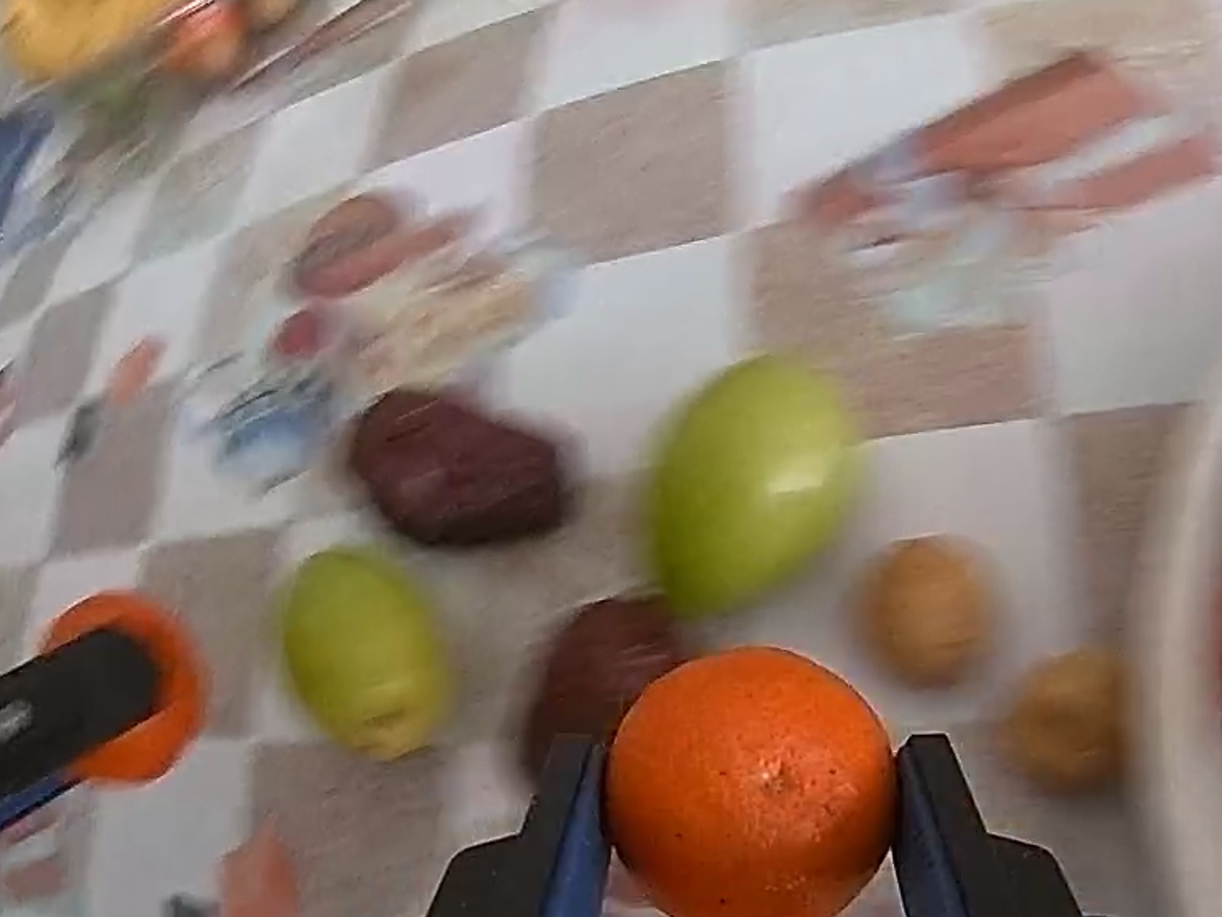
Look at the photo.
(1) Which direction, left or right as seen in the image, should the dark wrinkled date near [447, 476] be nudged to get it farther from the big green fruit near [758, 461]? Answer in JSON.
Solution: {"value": "left"}
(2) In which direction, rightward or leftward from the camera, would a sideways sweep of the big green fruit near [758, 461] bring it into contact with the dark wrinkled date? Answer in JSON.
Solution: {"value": "leftward"}
